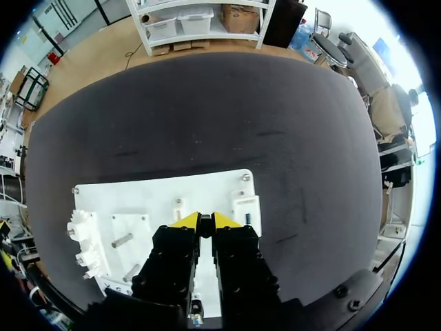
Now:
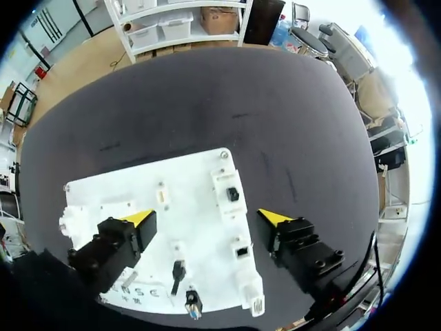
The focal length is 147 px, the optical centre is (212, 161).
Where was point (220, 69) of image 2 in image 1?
[246, 79]
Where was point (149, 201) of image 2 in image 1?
[164, 218]
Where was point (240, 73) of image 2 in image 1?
[266, 85]
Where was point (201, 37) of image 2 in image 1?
[220, 34]
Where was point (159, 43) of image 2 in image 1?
[177, 37]
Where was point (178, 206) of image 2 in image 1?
hidden
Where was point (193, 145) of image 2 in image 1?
[215, 163]
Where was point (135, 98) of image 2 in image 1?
[153, 102]
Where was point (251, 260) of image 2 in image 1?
hidden
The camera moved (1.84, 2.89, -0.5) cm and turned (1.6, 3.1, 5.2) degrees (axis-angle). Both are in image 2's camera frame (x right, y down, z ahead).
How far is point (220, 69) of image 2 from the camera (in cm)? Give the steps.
Match in image 1: (246, 79)
Lens distortion: too large to triangulate
Estimated depth ≈ 22.5 cm
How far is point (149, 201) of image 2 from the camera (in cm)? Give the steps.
Match in image 1: (164, 218)
Lens distortion: too large to triangulate
Estimated depth ≈ 16.9 cm
